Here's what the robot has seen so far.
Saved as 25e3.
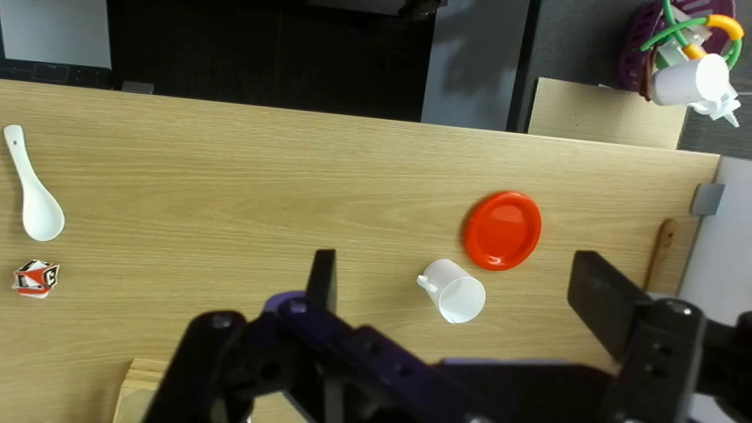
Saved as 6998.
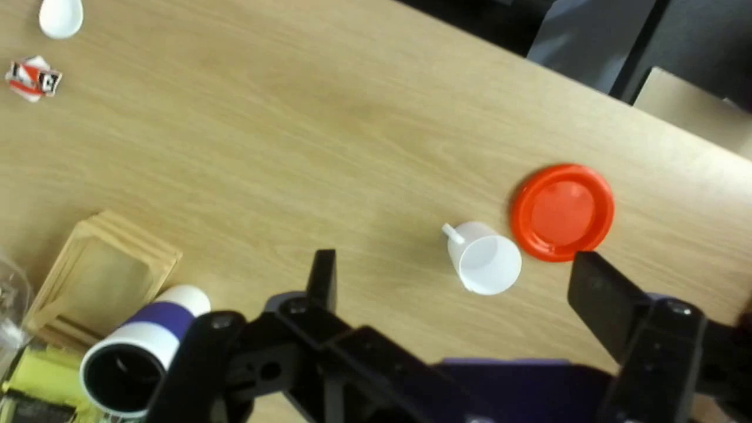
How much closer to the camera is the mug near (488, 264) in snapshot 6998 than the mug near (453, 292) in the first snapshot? 12.0 cm
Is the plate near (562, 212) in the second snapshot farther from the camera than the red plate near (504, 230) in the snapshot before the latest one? No
